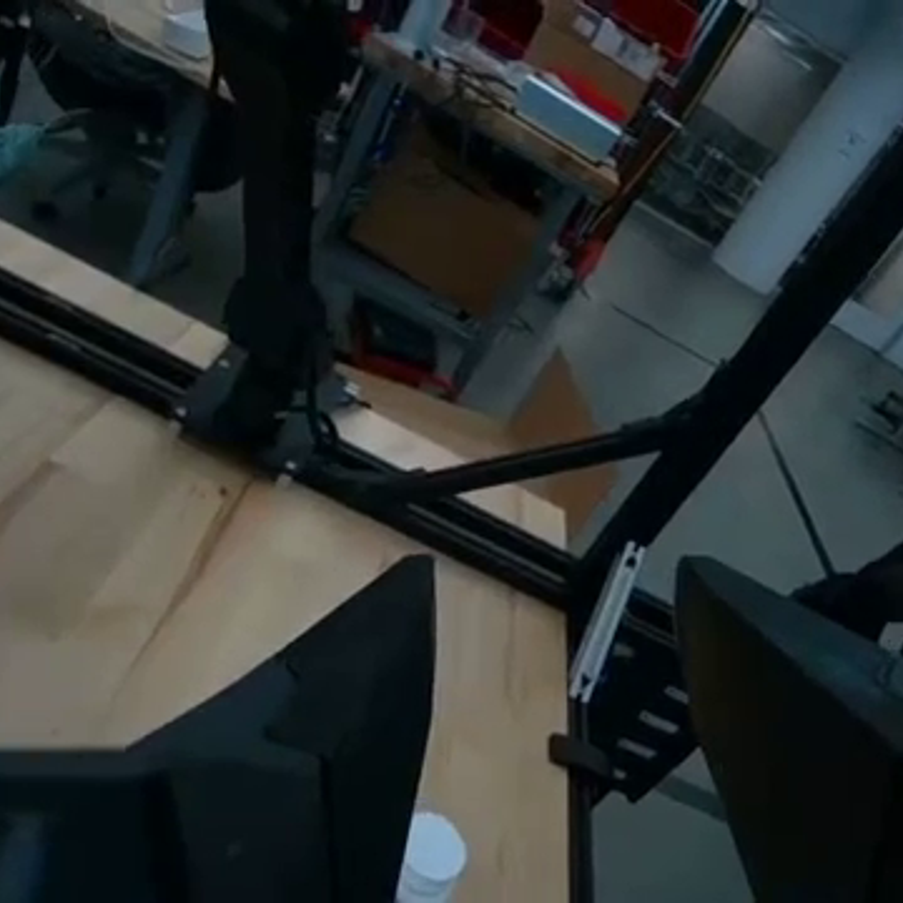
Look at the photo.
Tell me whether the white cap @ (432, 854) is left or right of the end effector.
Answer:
Left
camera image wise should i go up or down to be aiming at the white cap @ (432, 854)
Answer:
Down
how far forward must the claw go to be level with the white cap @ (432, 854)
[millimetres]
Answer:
243 mm
